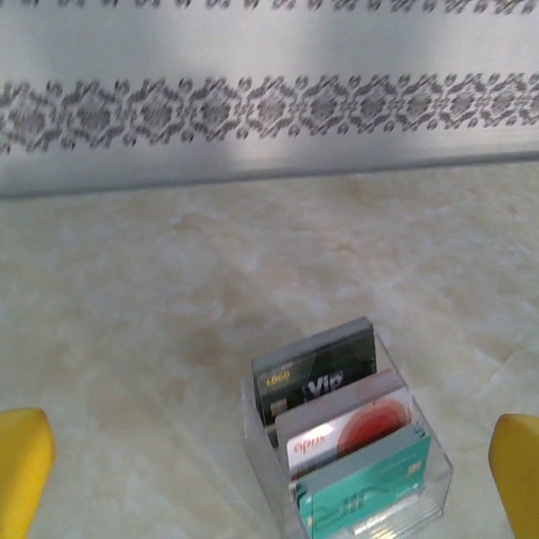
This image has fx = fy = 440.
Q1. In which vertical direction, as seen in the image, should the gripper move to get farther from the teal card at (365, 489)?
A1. up

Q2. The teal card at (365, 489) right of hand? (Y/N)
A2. Y

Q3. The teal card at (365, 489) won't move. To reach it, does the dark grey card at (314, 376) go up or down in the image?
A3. down

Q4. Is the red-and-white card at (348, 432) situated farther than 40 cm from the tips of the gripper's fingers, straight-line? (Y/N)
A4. N

